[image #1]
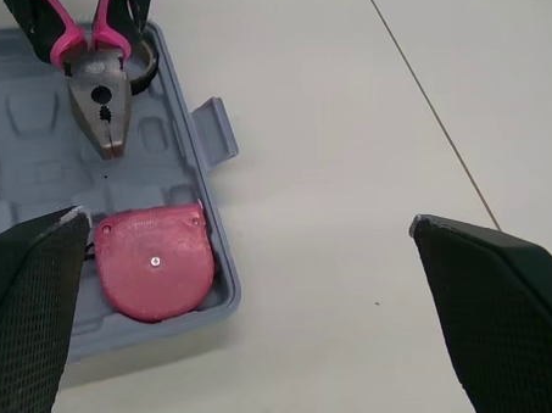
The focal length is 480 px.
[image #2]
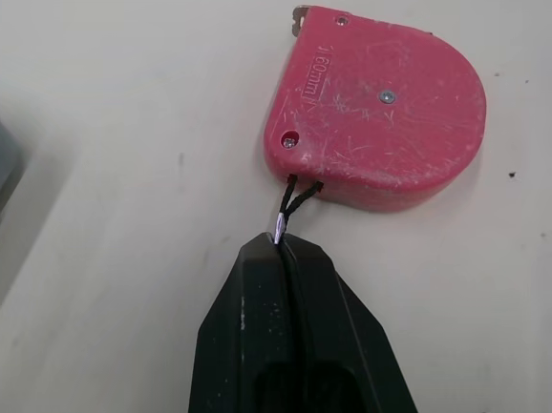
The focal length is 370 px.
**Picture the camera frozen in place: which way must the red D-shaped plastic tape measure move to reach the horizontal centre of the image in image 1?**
Right

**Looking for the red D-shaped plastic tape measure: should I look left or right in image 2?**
Right

